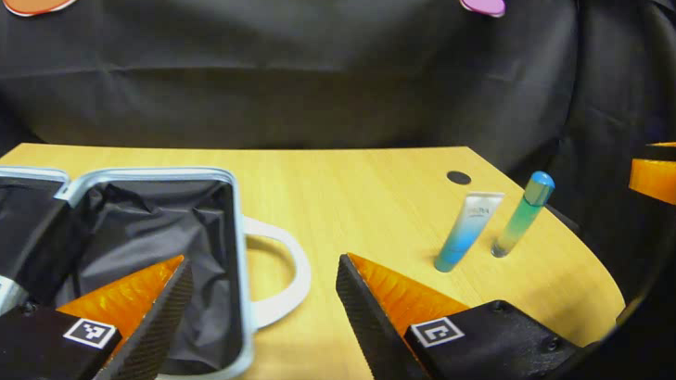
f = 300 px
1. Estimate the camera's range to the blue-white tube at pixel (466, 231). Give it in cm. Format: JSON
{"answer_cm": 31.1}
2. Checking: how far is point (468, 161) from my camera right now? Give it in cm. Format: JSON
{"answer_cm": 63.3}
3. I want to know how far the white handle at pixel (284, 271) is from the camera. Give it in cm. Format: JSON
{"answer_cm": 32.4}
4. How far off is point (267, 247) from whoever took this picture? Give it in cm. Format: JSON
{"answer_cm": 35.1}
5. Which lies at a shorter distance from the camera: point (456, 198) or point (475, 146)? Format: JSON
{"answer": "point (456, 198)"}
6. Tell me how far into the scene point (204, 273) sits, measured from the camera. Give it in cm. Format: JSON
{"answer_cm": 27.7}
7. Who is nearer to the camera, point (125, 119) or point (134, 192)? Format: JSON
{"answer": "point (134, 192)"}
